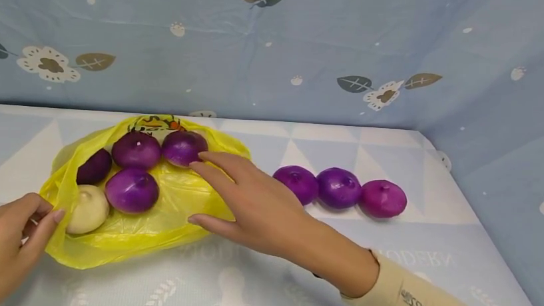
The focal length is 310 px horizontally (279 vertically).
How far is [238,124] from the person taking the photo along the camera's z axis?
64.5 cm

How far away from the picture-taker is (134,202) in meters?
0.43

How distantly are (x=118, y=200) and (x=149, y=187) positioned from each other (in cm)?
4.9

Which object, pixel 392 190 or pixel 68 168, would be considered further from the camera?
pixel 392 190

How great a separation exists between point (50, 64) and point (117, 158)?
0.21 metres

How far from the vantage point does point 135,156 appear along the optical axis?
47.7 centimetres

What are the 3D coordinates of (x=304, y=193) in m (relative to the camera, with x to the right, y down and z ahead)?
(0.051, 0.073, 0.542)

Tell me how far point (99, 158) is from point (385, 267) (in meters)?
0.41

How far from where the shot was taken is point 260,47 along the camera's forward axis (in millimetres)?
513

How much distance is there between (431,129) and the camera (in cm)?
78.0

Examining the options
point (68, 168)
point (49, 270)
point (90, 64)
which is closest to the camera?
point (68, 168)

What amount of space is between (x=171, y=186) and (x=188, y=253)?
0.12 meters

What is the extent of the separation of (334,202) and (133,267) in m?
0.34

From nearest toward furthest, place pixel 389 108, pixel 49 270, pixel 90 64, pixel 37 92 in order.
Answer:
pixel 49 270 → pixel 90 64 → pixel 37 92 → pixel 389 108

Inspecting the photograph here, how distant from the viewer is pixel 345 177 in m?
0.56

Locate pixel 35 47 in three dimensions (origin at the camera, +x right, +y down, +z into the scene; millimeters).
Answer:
(-362, -179, 419)

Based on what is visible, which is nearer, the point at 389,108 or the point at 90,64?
the point at 90,64

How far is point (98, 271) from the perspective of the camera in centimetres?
40.2

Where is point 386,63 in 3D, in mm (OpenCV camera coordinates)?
(197, -175, 585)

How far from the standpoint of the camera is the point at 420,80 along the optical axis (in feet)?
2.23

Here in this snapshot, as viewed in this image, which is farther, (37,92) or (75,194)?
(37,92)

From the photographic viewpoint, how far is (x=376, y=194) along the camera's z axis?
58.5cm

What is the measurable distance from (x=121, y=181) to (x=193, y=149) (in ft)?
0.42
